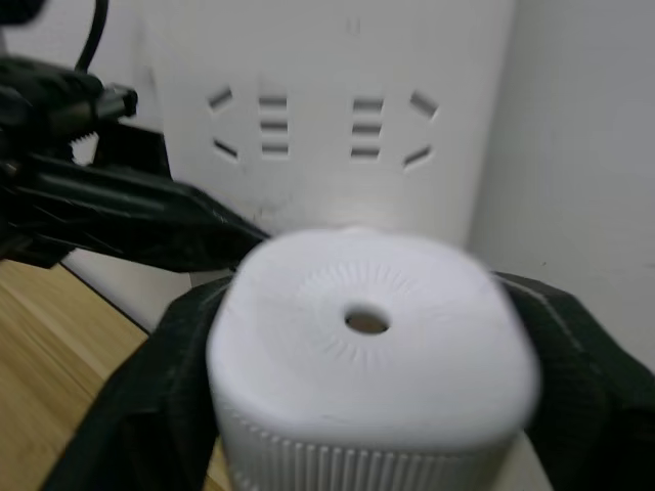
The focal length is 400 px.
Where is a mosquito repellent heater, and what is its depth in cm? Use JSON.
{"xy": [367, 359], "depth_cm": 6.6}
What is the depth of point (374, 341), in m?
0.069
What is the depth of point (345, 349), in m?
0.067
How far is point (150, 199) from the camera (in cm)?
10.3
